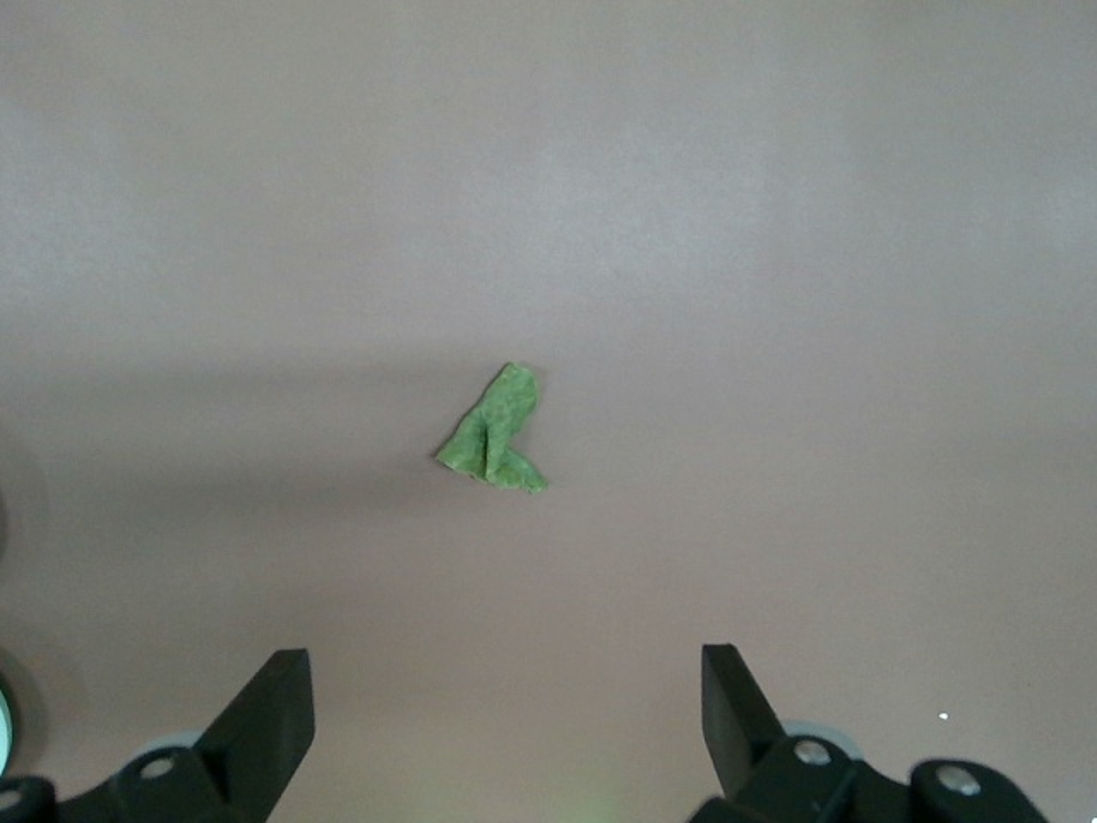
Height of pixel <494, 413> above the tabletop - 16mm
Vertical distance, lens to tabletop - 582mm
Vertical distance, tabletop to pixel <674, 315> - 0mm
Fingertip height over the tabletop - 433mm
